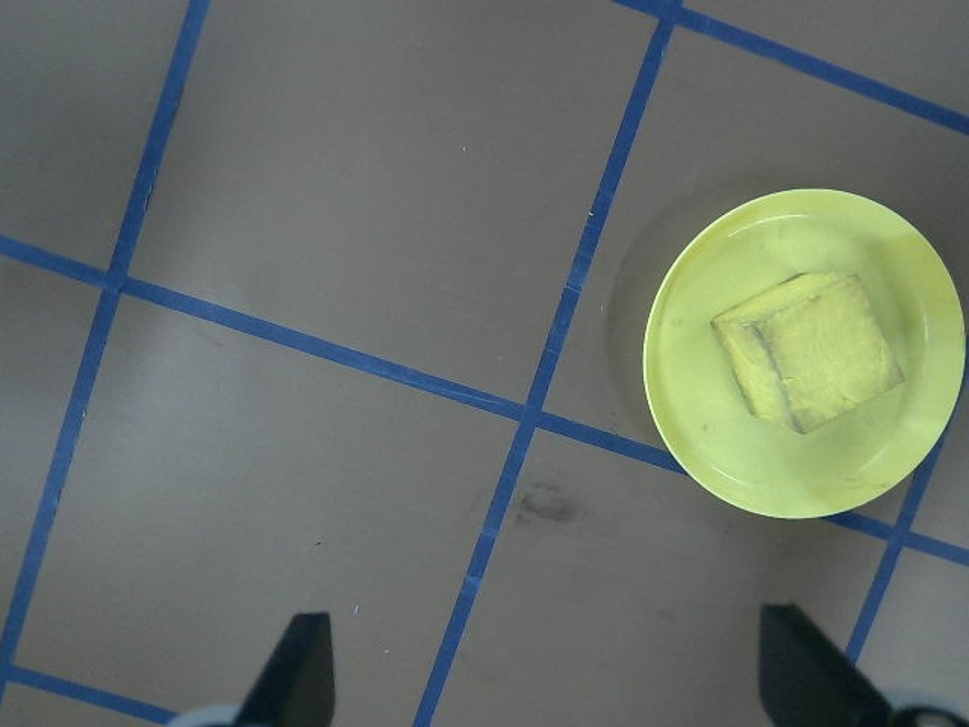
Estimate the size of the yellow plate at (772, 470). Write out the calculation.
True span: about 18.4 cm
Edges: (687, 470), (921, 236)
Span in the image = sqrt((921 - 687)^2 + (470 - 236)^2) = 331 px
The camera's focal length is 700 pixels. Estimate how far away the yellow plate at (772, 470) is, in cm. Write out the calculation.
Distance from the camera = focal length * true span / span in the image = 700 * 18.4 / 331 = 38.9 cm
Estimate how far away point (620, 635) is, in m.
0.421
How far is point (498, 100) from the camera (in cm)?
38.6
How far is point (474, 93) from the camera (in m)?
0.385
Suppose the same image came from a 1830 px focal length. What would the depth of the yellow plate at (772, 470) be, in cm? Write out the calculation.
Distance from the camera = focal length * true span / span in the image = 1830 * 18.4 / 331 = 101.7 cm
